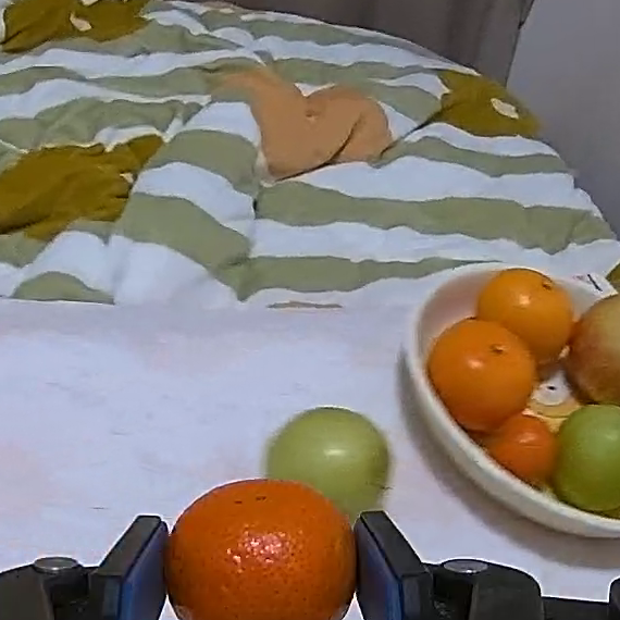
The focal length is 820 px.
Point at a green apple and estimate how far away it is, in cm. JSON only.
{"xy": [326, 448], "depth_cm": 33.5}
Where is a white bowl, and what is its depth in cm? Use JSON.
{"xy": [471, 454], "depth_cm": 36.4}
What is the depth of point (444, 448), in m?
0.390
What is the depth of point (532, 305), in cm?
43.9
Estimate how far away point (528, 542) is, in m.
0.375
